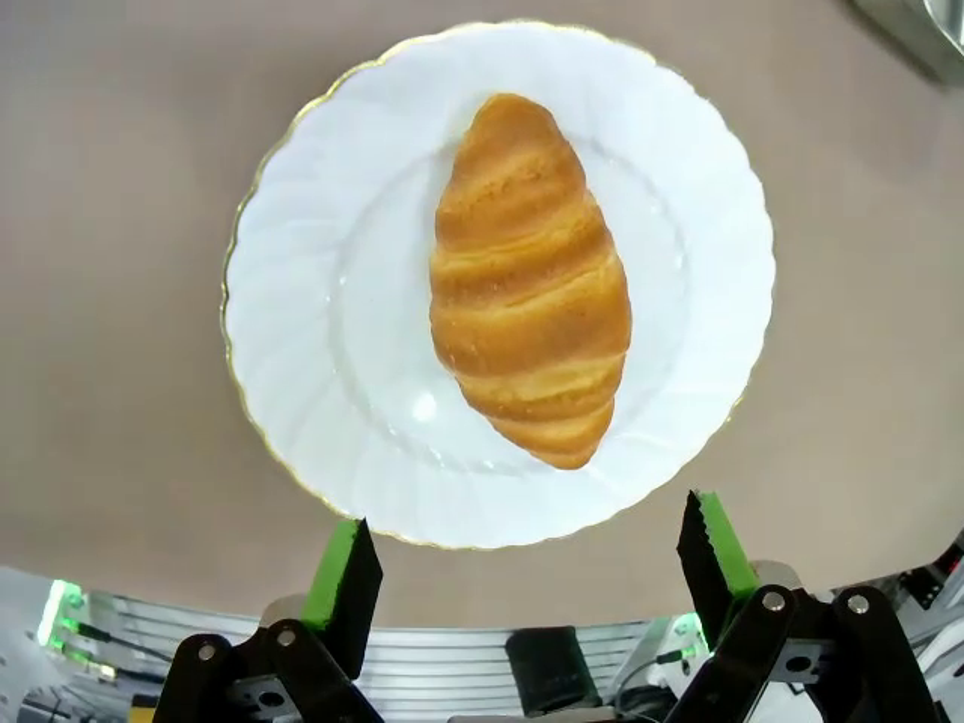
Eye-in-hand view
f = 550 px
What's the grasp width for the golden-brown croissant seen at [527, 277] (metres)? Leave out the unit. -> 0.064
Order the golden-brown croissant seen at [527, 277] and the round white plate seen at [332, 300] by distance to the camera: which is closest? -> golden-brown croissant
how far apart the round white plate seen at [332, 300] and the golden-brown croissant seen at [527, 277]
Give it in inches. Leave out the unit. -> 2.8
